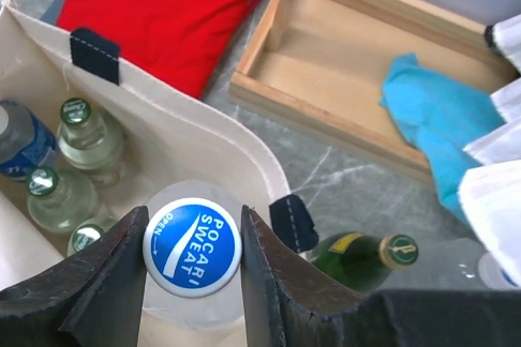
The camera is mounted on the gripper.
1. Report the depth value at the green-capped bottle @ column 358, row 259. I need it in m. Return JSON.
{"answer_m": 0.380}
2. How wide should I open the fingers to get around the beverage bottle @ column 63, row 199? I need it in m. Return JSON.
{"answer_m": 0.066}
3. Compute the norm of the vector from the green-capped bottle @ column 358, row 259 to the teal cloth @ column 440, row 114. I need it in m. Return JSON.
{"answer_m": 0.282}
